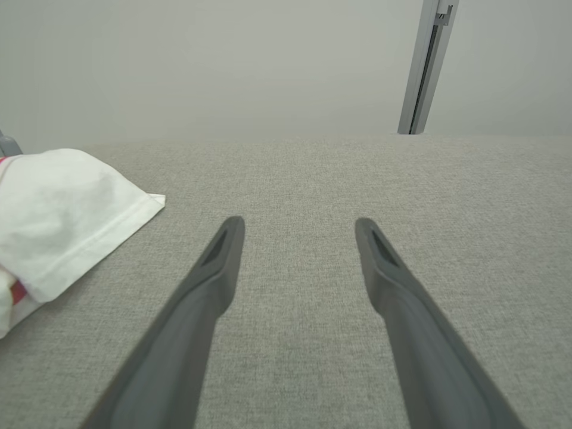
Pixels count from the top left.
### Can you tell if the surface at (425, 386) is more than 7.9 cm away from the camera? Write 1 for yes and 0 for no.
0

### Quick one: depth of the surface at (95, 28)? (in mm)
Roughly 595 mm.

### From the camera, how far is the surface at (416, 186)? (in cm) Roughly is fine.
Approximately 27 cm.

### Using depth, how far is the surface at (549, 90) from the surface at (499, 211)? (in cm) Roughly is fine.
About 61 cm apart.

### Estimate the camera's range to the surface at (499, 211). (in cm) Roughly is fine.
Close to 23 cm.

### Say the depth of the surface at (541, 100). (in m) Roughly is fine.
0.60 m.

